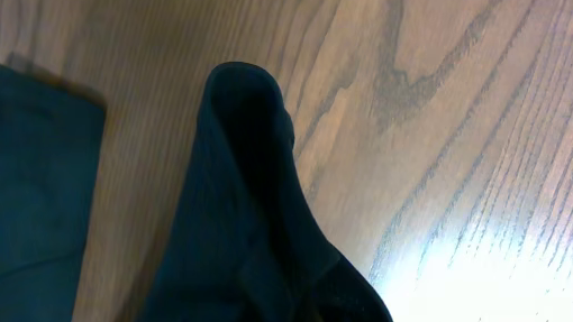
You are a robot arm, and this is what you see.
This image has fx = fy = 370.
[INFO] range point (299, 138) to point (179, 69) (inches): 4
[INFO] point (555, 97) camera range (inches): 8
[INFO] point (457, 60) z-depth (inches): 9
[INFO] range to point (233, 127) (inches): 9
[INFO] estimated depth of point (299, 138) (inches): 9
